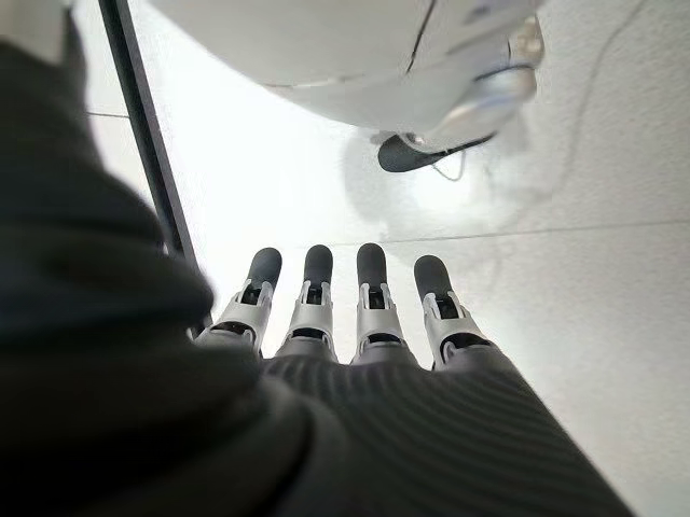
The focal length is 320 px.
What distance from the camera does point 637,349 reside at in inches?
20.07

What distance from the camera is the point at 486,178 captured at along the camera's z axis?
1.689ft

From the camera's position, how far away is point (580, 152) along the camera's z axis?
18.23 inches

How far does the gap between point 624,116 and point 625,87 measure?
0.038 meters

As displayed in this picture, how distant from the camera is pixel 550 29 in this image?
17.01 inches

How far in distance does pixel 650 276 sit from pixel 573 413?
0.920ft

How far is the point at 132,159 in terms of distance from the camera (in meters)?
0.566

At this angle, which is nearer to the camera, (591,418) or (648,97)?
(648,97)

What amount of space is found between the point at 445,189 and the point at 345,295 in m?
0.277

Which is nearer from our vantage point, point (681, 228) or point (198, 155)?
point (681, 228)

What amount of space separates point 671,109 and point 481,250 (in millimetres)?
299

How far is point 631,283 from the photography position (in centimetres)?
48.7

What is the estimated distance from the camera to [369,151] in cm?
55.7

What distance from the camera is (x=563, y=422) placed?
1.952 feet

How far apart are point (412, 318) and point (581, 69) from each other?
46.0 centimetres

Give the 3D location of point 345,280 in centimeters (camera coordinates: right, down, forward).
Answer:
(5.8, 4.0, 65.0)

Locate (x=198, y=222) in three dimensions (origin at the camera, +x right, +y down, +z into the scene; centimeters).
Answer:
(-26.2, -8.5, 71.1)

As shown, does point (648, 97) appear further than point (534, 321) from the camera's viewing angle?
No

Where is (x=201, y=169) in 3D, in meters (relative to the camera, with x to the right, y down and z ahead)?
(-0.242, -0.190, 0.669)

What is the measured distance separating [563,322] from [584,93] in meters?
0.356

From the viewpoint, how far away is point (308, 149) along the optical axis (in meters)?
0.589
